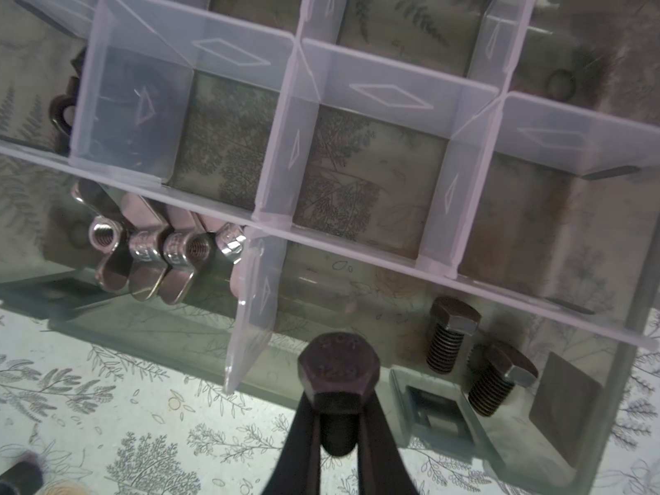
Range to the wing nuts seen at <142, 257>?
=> 5.9 inches
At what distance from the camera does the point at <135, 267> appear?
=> 6.1 inches
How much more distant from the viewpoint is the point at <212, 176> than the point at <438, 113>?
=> 1.7 inches
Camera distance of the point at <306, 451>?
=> 2.6 inches
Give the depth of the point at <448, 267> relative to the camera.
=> 3.9 inches
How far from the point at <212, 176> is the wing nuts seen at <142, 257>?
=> 2.1 inches
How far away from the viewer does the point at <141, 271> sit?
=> 6.1 inches
